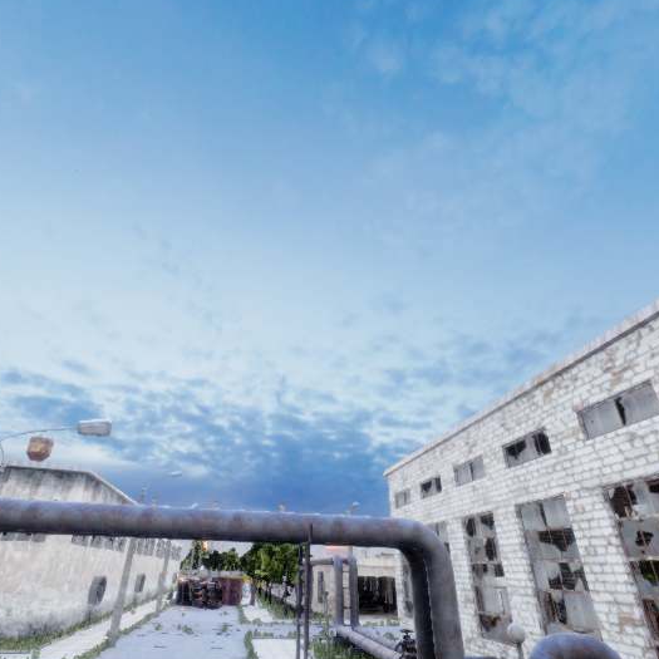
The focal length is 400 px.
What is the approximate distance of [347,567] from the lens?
143 feet

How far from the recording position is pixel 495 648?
1699 centimetres

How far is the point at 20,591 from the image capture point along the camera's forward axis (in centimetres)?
2250

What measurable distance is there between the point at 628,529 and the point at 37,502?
3803 cm

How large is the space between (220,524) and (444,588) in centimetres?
498

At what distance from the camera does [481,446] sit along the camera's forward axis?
19956 millimetres

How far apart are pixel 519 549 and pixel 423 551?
10279 mm

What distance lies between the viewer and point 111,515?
7.71m

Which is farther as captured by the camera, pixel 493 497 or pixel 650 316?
pixel 493 497

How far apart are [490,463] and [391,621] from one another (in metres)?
31.0

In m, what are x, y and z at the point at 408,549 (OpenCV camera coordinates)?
(1.89, 5.42, 9.66)

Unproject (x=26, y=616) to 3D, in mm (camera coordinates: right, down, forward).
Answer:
(-18240, 17404, 21970)

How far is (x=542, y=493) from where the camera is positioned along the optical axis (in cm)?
1570

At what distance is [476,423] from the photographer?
20.6 meters

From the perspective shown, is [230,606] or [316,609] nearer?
[316,609]

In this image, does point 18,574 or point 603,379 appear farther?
point 18,574

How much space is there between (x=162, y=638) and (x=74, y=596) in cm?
729

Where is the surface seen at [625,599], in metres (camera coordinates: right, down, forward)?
(8.66, 8.03, 12.02)

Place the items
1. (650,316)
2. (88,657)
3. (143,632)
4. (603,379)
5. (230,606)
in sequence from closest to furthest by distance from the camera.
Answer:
(650,316), (603,379), (88,657), (143,632), (230,606)

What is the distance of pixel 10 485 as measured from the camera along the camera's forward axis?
25.3 metres

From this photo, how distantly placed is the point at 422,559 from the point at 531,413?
31.9ft

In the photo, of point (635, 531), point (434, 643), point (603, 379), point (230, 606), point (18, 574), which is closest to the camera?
point (434, 643)

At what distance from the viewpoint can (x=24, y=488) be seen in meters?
25.3
